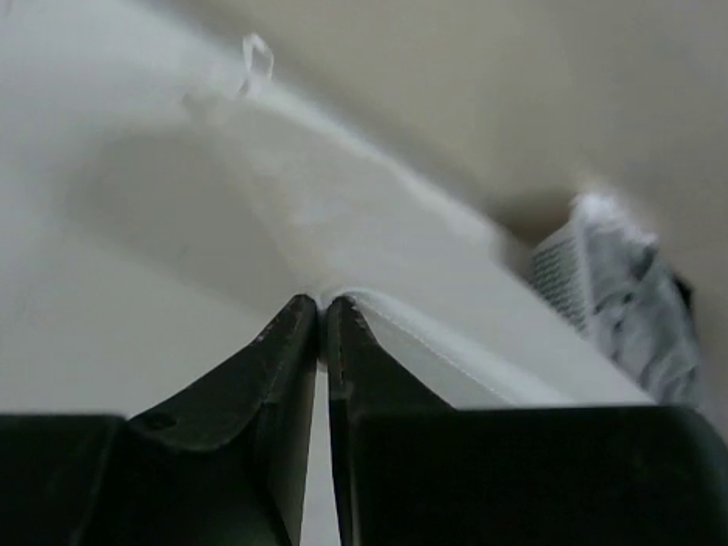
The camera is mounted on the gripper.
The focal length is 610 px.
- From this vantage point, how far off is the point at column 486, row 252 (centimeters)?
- 77.8 cm.
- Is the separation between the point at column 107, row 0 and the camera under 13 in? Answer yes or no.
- No.
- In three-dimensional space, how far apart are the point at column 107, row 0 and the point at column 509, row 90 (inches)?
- 15.0 in.
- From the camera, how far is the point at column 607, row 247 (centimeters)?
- 75.0 cm.
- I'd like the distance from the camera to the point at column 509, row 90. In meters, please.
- 0.604 m.
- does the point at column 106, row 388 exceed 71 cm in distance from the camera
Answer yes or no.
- No.
